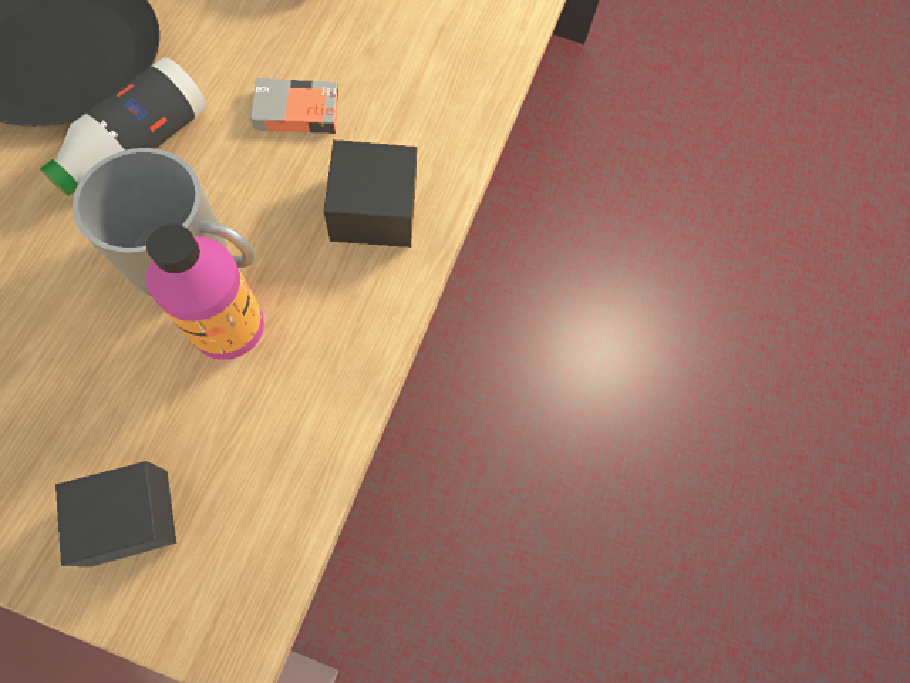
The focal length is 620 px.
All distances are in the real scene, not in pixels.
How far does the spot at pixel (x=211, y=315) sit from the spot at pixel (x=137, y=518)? 15 centimetres
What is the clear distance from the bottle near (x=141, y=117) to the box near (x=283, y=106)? 4 centimetres
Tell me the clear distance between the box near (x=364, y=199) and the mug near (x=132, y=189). 7 centimetres
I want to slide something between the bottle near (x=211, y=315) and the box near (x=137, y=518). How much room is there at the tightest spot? 10 centimetres
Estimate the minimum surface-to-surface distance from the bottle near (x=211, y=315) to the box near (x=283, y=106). 18 centimetres
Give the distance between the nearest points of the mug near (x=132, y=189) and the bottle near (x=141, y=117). 4 centimetres
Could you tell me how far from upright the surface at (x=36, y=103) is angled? 89°
